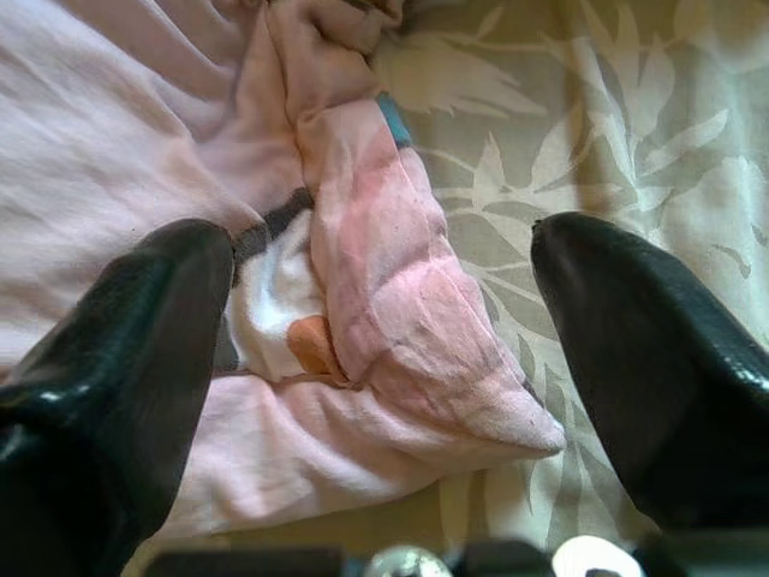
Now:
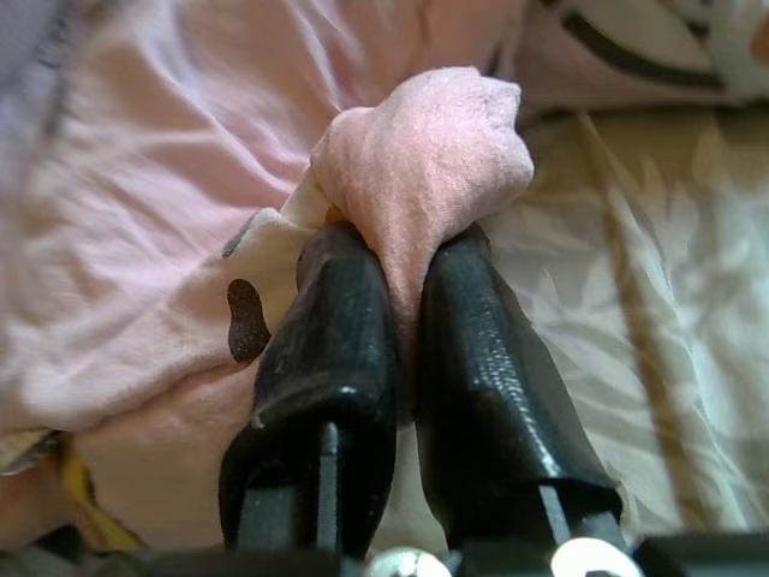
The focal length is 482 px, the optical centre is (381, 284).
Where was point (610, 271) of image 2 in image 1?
[568, 141]
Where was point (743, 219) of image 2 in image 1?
[725, 86]
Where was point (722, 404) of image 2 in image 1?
hidden
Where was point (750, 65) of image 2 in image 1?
out of view
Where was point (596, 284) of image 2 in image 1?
[550, 156]
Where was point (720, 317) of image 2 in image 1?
[683, 200]
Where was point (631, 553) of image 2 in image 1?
on the gripper
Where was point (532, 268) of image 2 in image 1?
[476, 135]
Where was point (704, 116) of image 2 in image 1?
out of view
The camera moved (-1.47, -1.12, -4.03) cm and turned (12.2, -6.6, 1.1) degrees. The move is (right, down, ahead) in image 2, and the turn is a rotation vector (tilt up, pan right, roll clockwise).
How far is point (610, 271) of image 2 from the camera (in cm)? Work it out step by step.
Match in image 1: (568, 141)
Lens distortion: small
With the camera's turn undone = (568, 141) rotated by (-12.2, 6.6, -1.1) degrees = (624, 239)
Parallax in y = 239 - 271 = -32 px
Pixels from centre = 239 - 284 = -45 px
Depth = (focal length × move down - pixels from centre × move ahead) / parallax = (482 × (-1.12) - (-45) × (-4.03)) / (-32) = (-539.84 - 181.35) / (-32) = -721.19 / (-32) = 22.5 cm
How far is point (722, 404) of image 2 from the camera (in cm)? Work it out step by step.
Match in image 1: hidden, so can't triangulate
Estimated depth ≈ 19.0 cm
